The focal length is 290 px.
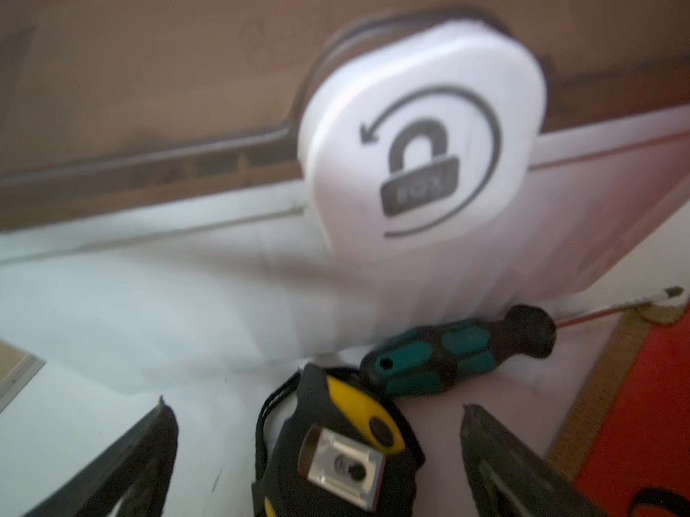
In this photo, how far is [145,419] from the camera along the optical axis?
0.08m

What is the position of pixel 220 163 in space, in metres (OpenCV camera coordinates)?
(-0.029, -0.021, 0.065)

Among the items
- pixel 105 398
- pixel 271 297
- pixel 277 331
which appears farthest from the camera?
pixel 105 398

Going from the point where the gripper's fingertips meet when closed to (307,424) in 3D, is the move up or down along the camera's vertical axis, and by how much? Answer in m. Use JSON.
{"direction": "down", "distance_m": 0.019}

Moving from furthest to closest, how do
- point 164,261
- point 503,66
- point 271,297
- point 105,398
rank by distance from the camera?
point 105,398 > point 271,297 > point 164,261 > point 503,66

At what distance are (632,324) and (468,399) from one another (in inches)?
4.51

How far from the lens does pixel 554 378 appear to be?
0.563 feet

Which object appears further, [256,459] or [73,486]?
[256,459]

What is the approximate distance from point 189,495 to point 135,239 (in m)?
0.13

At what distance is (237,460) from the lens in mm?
146

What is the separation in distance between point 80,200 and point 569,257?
0.19 m

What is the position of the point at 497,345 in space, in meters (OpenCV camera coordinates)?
(0.079, 0.043, 0.159)

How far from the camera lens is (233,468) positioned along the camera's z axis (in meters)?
0.14

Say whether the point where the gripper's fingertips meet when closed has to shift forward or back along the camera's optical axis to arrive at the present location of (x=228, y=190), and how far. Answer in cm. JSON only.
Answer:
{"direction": "back", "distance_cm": 2.6}

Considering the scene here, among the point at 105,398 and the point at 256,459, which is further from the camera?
the point at 105,398

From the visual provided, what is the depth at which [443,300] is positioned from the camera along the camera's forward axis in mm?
146

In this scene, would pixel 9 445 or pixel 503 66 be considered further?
pixel 9 445

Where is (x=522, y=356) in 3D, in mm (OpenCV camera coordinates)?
(103, 54, 179)

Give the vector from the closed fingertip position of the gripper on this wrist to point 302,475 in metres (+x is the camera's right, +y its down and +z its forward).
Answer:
(-0.010, 0.033, 0.022)

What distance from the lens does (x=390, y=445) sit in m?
0.12

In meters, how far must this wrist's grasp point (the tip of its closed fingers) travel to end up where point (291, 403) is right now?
0.07

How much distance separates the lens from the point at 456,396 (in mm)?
165

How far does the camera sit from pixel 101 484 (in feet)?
0.20

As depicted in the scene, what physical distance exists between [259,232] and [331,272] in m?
0.03

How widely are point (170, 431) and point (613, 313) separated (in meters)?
0.25

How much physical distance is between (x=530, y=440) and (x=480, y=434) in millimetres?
92

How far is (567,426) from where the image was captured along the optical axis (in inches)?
6.15
